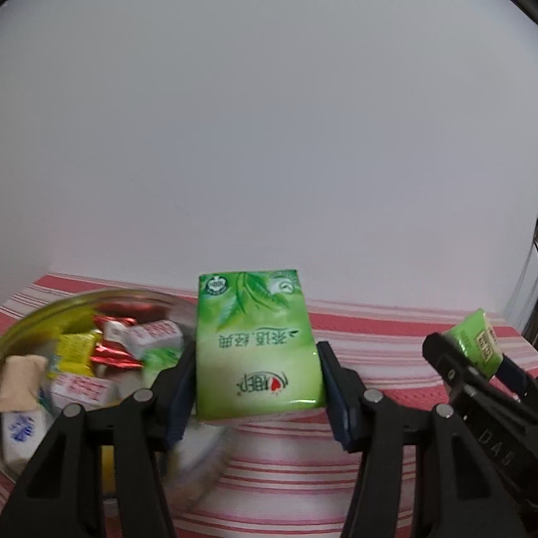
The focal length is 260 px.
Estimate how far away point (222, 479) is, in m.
0.181
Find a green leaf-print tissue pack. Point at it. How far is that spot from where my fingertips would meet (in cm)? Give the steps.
Where the fingertips would meet: pixel (262, 353), depth ≈ 13.1 cm
Green leaf-print tissue pack: pixel (255, 344), depth ≈ 10.1 cm
Forward = object depth - fingertip depth = 10.1 - 13.1 = -3.0 cm
Right of the fingertips ≈ -0.3 cm
Down from the fingertips ≈ -1.2 cm
Distance = √(forward² + right² + down²) = √((-3.0)² + (-0.3)² + (-1.2)²) = 3.2 cm
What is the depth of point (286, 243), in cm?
45.9
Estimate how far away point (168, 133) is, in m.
0.368
